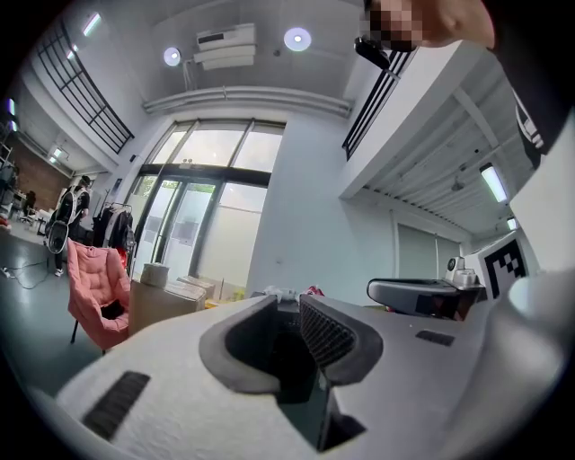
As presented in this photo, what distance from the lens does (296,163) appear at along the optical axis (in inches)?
88.68

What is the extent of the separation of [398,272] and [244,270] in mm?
2509

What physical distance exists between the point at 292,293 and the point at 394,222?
227.6 centimetres

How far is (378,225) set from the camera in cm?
207.8

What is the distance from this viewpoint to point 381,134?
110.2 centimetres

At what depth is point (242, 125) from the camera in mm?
2932

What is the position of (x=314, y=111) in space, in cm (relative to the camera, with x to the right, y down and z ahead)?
(68.0, -292.1, 274.6)

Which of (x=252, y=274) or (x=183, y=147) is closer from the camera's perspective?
(x=252, y=274)

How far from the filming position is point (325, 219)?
200.6 centimetres

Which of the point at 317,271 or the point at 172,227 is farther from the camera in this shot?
the point at 172,227

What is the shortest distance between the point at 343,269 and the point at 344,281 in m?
0.18

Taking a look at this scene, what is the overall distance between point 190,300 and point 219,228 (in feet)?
5.26

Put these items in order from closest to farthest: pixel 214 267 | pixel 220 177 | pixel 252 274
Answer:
1. pixel 252 274
2. pixel 214 267
3. pixel 220 177

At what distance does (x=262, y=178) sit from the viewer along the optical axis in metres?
2.44

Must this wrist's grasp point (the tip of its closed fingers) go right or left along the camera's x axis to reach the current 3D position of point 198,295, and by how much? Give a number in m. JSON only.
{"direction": "left", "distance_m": 0.674}

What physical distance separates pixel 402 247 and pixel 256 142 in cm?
379.1

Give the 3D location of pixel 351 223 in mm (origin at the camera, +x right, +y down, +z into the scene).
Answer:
(1034, -68, 2030)

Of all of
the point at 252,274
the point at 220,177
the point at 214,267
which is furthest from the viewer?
the point at 220,177

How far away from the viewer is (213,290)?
1656 mm

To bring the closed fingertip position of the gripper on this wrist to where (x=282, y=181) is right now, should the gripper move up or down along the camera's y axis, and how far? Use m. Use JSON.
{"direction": "up", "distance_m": 0.795}

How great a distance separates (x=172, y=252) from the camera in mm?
1957

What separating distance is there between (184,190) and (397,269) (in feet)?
13.77

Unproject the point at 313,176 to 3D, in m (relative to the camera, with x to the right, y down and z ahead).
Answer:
(0.446, -0.873, 2.197)

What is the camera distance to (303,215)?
199.1 cm

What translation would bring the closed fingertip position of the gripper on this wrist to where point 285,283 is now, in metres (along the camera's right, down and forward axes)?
(-0.031, 0.687, 1.590)

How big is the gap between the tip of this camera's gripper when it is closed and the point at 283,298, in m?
1.13

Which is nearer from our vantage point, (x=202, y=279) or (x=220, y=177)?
(x=202, y=279)
